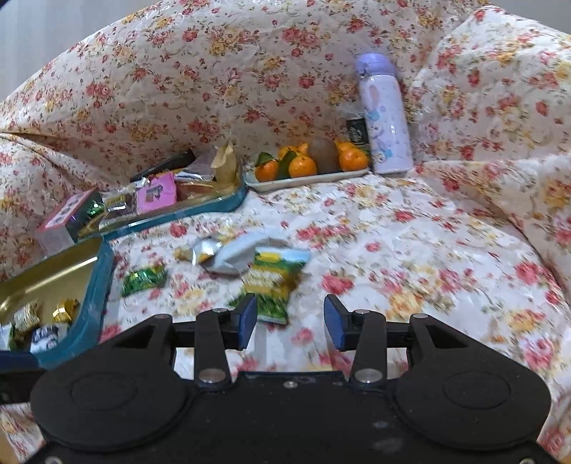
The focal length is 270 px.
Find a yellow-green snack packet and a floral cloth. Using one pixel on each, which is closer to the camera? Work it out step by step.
Yellow-green snack packet: at (272, 274), depth: about 19.6 cm
Floral cloth: at (443, 242), depth: about 22.1 cm
Comparison: 19.6 < 22.1
Closer to the camera: yellow-green snack packet
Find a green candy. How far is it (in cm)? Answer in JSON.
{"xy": [145, 277], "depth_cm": 24.2}
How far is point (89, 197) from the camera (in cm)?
39.8
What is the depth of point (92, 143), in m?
0.415
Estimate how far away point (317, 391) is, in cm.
5.1
